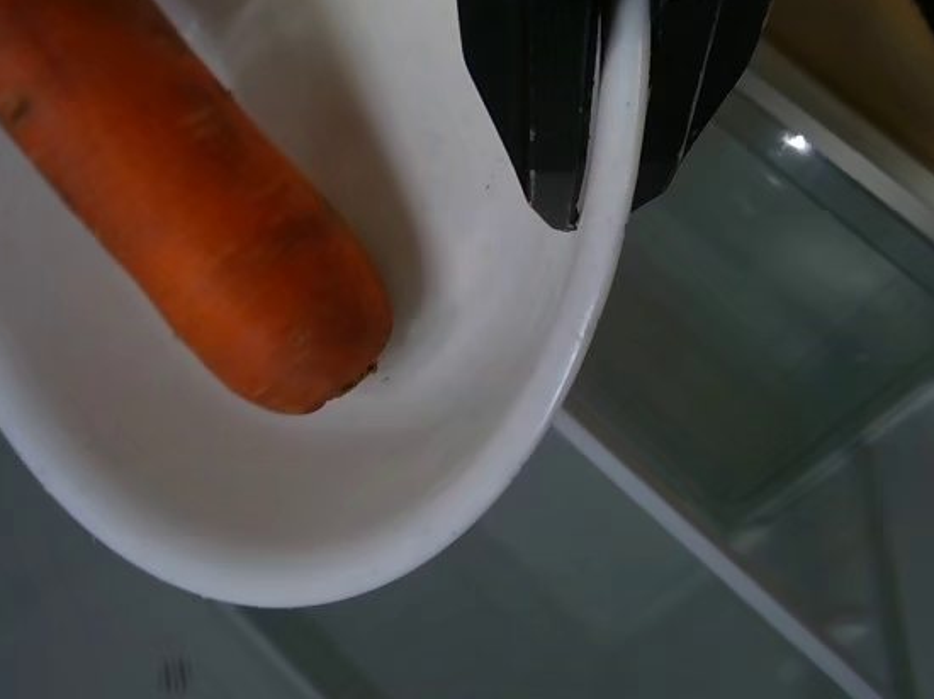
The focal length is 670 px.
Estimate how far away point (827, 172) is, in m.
0.413
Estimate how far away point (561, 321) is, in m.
0.078
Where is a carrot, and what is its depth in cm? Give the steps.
Position in the image: (175, 209)
Endpoints: (76, 214), (226, 89)
Apparent size = √((226 - 76)² + (214 - 89)²) = 195 px
Actual size ≈ 3.8 cm
Distance from the camera = focal length · actual size / apparent size = 670 · 3.8 / 195 = 13.1 cm
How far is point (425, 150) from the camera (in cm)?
13.5
